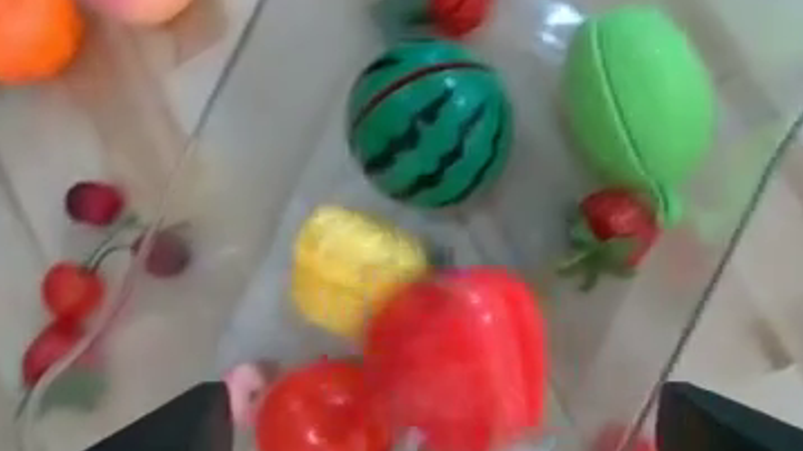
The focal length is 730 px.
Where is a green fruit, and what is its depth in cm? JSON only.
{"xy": [640, 102], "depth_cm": 25.6}
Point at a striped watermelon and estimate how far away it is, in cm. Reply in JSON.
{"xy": [427, 122], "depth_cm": 25.6}
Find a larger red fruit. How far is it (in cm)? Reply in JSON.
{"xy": [456, 362], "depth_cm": 25.1}
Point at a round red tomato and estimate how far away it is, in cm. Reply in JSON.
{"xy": [321, 427], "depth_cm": 27.3}
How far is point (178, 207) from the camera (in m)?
0.329
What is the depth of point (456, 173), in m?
0.264
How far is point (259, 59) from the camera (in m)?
0.325
